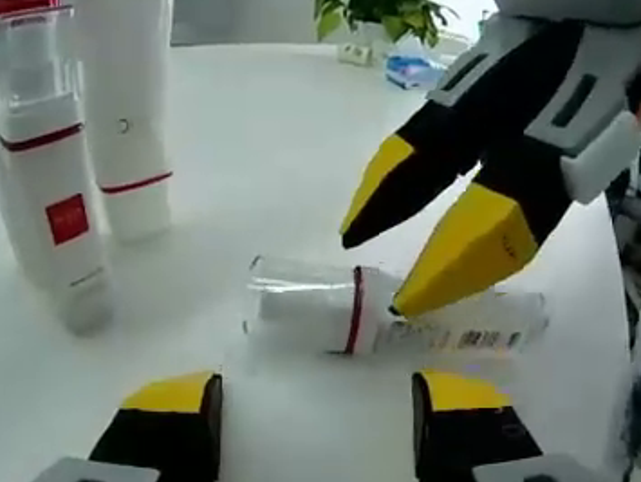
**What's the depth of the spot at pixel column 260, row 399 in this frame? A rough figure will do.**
5 in

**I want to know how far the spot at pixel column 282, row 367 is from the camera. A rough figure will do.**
6 in

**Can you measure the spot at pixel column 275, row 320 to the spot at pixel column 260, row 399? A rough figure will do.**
1 in

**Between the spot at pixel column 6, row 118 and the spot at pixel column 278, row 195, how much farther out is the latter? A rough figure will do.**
7 in

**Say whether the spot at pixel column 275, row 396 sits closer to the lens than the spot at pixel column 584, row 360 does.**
yep

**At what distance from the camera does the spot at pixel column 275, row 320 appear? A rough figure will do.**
5 in

